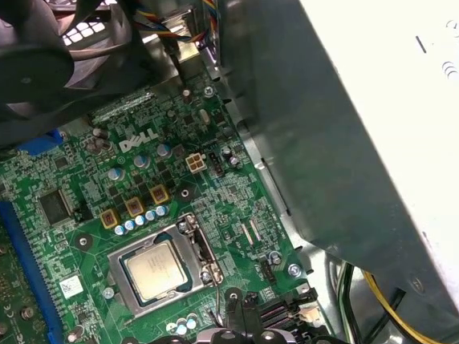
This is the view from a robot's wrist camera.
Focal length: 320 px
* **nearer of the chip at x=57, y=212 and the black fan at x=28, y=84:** the black fan
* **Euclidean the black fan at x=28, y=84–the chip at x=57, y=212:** 11 centimetres
